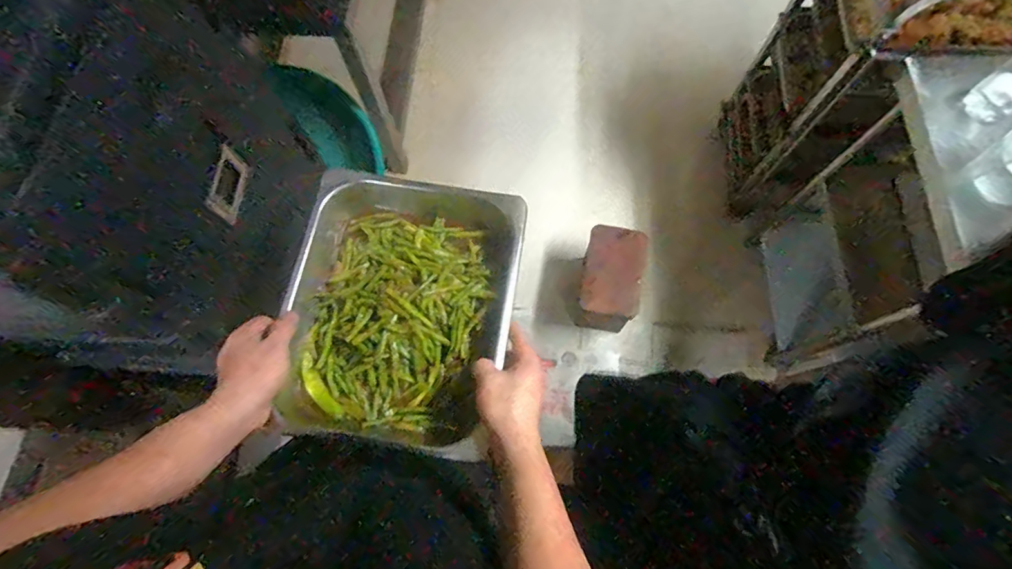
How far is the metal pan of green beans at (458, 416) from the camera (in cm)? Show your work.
Edges: (420, 180), (379, 441)
Physical size ≈ 32.3 cm
Apparent size = √((420 − 379)² + (441 − 180)²) = 264 px
Focal length ≈ 490 px
Depth = focal length × physical size / apparent size = 490 × 32.3 / 264 = 60.0 cm
